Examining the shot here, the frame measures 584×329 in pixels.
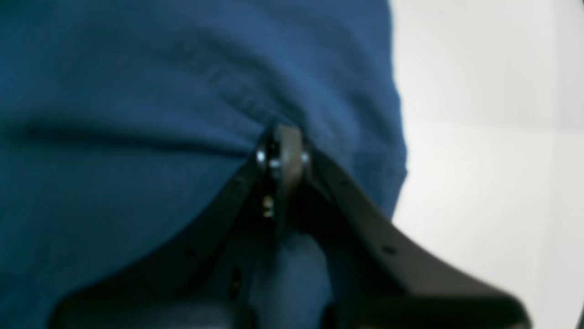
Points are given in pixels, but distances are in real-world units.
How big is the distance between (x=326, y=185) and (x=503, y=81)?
16.8 cm

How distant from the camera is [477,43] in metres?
0.168

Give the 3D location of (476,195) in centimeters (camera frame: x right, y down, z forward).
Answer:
(11.0, 1.8, 14.8)

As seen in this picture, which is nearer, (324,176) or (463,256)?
(324,176)

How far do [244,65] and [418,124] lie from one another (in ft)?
0.350

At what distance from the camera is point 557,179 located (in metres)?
0.164

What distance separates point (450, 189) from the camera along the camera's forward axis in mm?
146

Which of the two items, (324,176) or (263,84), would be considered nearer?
(324,176)

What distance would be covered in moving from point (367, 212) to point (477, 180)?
12.1 cm

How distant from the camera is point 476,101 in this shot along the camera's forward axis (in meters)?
0.160

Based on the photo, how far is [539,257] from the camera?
0.491 feet

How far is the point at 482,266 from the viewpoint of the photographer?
0.465ft

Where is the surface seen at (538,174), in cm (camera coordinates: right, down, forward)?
(16.0, 0.6, 16.0)

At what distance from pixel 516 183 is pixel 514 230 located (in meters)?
0.029

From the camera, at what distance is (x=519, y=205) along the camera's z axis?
153 mm

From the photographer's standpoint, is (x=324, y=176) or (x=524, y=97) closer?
(x=324, y=176)

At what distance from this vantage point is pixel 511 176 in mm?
155

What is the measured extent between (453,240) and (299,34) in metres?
0.149

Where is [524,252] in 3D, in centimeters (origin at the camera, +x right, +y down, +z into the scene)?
(13.9, 5.3, 14.8)

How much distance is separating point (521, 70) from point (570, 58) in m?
0.054

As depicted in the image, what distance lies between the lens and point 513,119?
0.163 metres
